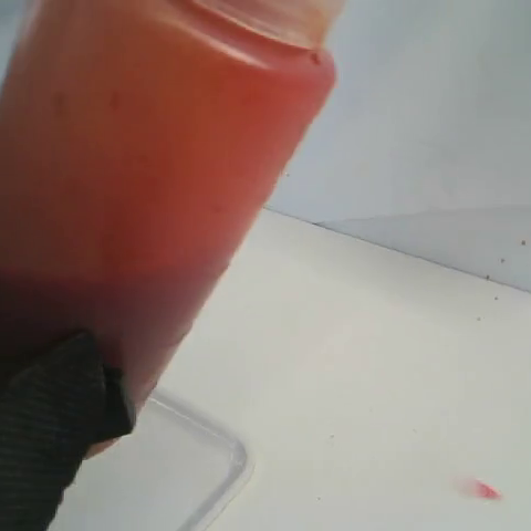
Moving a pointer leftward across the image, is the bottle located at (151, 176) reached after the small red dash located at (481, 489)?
Yes.
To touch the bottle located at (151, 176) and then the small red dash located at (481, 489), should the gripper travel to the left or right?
Right.
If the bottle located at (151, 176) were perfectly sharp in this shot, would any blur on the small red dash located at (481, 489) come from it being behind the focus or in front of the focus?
Behind the focus.
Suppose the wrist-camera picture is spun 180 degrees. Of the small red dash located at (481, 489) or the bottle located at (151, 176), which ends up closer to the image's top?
The small red dash.
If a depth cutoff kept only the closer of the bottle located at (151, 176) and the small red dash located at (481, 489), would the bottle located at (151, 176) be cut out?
No.
